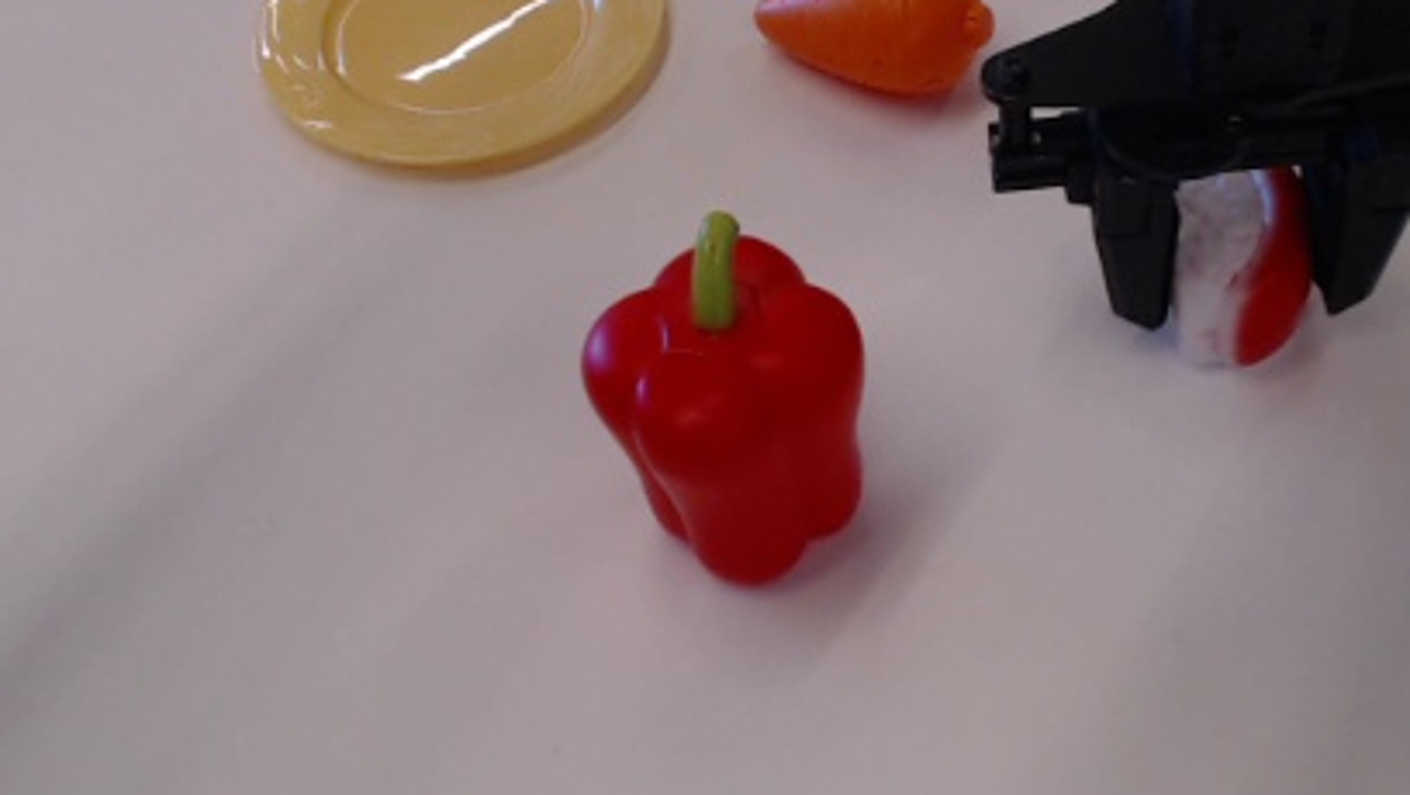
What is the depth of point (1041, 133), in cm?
40.8
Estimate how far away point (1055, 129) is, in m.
0.408
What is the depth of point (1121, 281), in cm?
41.9
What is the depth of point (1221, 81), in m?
0.382
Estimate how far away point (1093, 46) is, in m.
0.397
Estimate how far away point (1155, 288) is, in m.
0.423
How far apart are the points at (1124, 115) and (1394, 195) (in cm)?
5.5
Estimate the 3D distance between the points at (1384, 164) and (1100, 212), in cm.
5.4
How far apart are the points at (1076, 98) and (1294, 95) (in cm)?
4.0
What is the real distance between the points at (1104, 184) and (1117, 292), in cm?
3.4
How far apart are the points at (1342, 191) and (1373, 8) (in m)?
0.038
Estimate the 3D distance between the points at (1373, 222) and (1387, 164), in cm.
1.7
